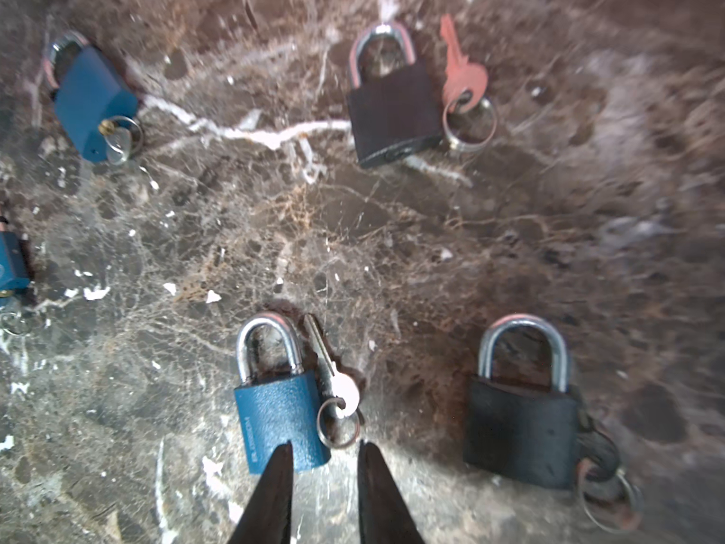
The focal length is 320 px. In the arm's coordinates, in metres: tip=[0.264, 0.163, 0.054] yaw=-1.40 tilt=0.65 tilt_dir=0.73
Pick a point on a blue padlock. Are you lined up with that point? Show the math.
Blue padlock: at (280, 416)
Spot straight below the gripper: (355, 414)
Error right in the image ≈ -0.027 m
Error up in the image ≈ 0.001 m
Image right, in the arm's axes = (cos(yaw), sin(yaw)) = (cos(-1.40), sin(-1.40)) = (0.170, -0.985)
Image up, in the arm's axes = (-sin(yaw), cos(yaw)) = (0.985, 0.170)
Move = error right × image right + error up × image up = -0.027 × (0.170, -0.985) + 0.001 × (0.985, 0.170) = (-0.004, 0.027) m
New position = tip + move = (0.264, 0.163) + (-0.004, 0.027) = (0.260, 0.190) m
Length of the move = √((-0.004)² + 0.027²) = 0.027 m
Lined up (within 0.02 m)? 0.027 ≥ 0.02, so no
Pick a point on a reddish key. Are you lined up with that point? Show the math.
Reddish key: at (459, 67)
Spot straight below the gripper: (355, 414)
Error right in the image ≈ 0.043 m
Error up in the image ≈ 0.127 m
Image right, in the arm's axes = (cos(yaw), sin(yaw)) = (cos(-1.40), sin(-1.40)) = (0.170, -0.985)
Image up, in the arm's axes = (-sin(yaw), cos(yaw)) = (0.985, 0.170)
Move = error right × image right + error up × image up = 0.043 × (0.170, -0.985) + 0.127 × (0.985, 0.170) = (0.132, -0.021) m
New position = tip + move = (0.264, 0.163) + (0.132, -0.021) = (0.396, 0.142) m
Length of the move = √(0.132² + (-0.021)²) = 0.134 m
Lined up (within 0.02 m)? 0.134 ≥ 0.02, so no
